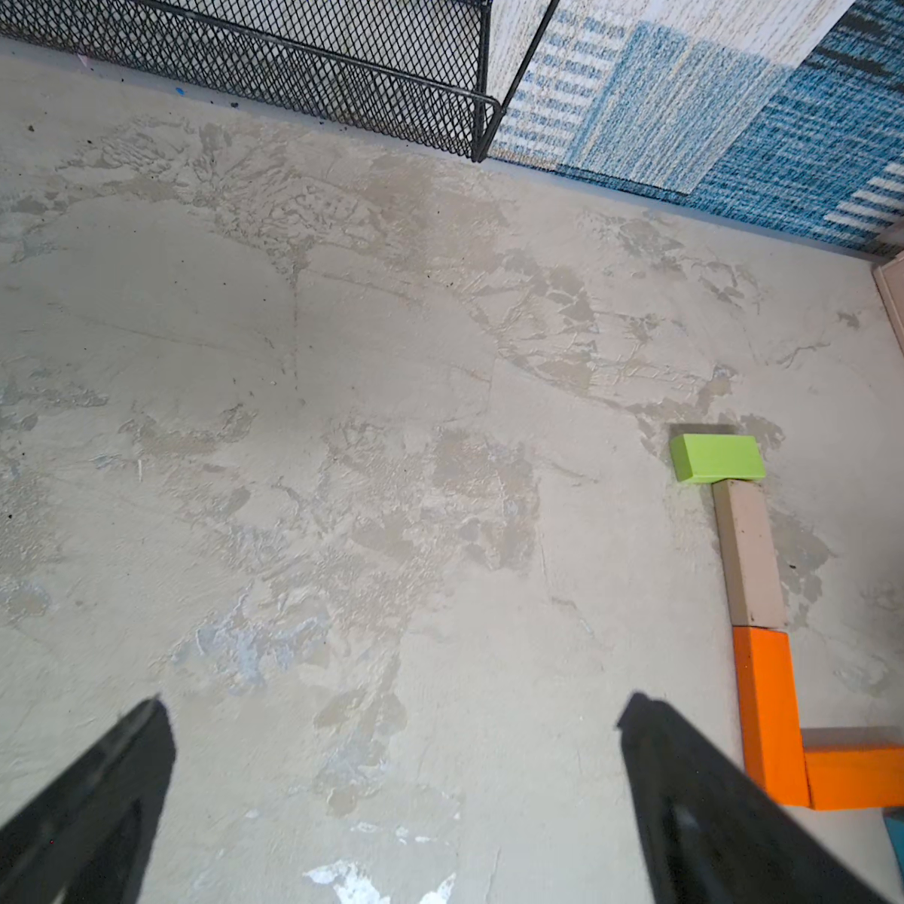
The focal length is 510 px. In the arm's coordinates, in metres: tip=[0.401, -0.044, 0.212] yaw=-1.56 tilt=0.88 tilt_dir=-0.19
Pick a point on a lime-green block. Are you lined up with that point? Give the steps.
Lime-green block: pixel (712, 456)
Going straight down, the gripper lands at: (337, 686)
Error right in the picture ~ 0.247 m
Error up in the picture ~ 0.131 m
Picture right, in the arm's axes = (cos(yaw), sin(yaw)) = (cos(-1.56), sin(-1.56)) = (0.011, -1.000)
Picture up, in the arm's axes = (-sin(yaw), cos(yaw)) = (1.000, 0.011)
Move = error right * picture right + error up * picture up = 0.247 * (0.011, -1.000) + 0.131 * (1.000, 0.011) = (0.134, -0.246) m
Target = tip + move = (0.401, -0.044) + (0.134, -0.246) = (0.535, -0.290) m
Distance to move = sqrt(0.134**2 + (-0.246)**2) = 0.280 m
Lined up (within 0.02 m)? 0.280 >= 0.02, so no
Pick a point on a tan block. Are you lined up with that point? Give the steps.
Tan block: pixel (742, 516)
Going straight down, the gripper lands at: (337, 686)
Error right in the picture ~ 0.264 m
Error up in the picture ~ 0.094 m
Picture right, in the arm's axes = (cos(yaw), sin(yaw)) = (cos(-1.56), sin(-1.56)) = (0.011, -1.000)
Picture up, in the arm's axes = (-sin(yaw), cos(yaw)) = (1.000, 0.011)
Move = error right * picture right + error up * picture up = 0.264 * (0.011, -1.000) + 0.094 * (1.000, 0.011) = (0.097, -0.263) m
Target = tip + move = (0.401, -0.044) + (0.097, -0.263) = (0.498, -0.307) m
Distance to move = sqrt(0.097**2 + (-0.263)**2) = 0.280 m
Lined up (within 0.02 m)? 0.280 >= 0.02, so no
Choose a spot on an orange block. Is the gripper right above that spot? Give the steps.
Orange block: pixel (761, 648)
Going straight down, the gripper lands at: (337, 686)
Error right in the picture ~ 0.259 m
Error up in the picture ~ 0.016 m
Picture right, in the arm's axes = (cos(yaw), sin(yaw)) = (cos(-1.56), sin(-1.56)) = (0.011, -1.000)
Picture up, in the arm's axes = (-sin(yaw), cos(yaw)) = (1.000, 0.011)
Move = error right * picture right + error up * picture up = 0.259 * (0.011, -1.000) + 0.016 * (1.000, 0.011) = (0.019, -0.259) m
Target = tip + move = (0.401, -0.044) + (0.019, -0.259) = (0.420, -0.303) m
Distance to move = sqrt(0.019**2 + (-0.259)**2) = 0.260 m
Lined up (within 0.02 m)? 0.260 >= 0.02, so no
